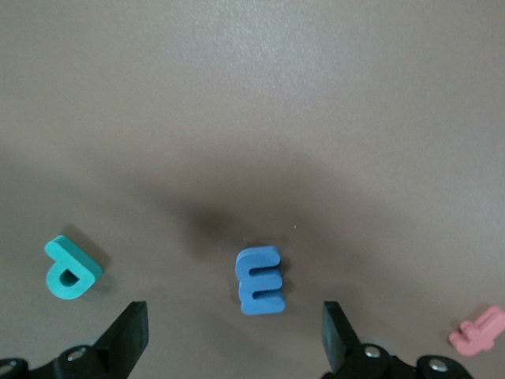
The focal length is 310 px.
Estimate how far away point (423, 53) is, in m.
0.141
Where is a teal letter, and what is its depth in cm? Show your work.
Location: (70, 268)
Edge pixels: (44, 250), (88, 289)
Size in pixels = √((88 - 44)² + (289 - 250)²) = 59 px
Actual size ≈ 3.0 cm
Distance = focal length · actual size / size in pixels = 310 · 3.0 / 59 = 15.8 cm
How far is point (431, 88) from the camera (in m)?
0.145
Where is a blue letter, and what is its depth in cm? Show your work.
Location: (259, 279)
Edge pixels: (238, 283), (282, 278)
Size in pixels = √((282 - 238)² + (283 - 278)²) = 44 px
Actual size ≈ 2.4 cm
Distance = focal length · actual size / size in pixels = 310 · 2.4 / 44 = 16.9 cm
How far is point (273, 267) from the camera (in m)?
0.170
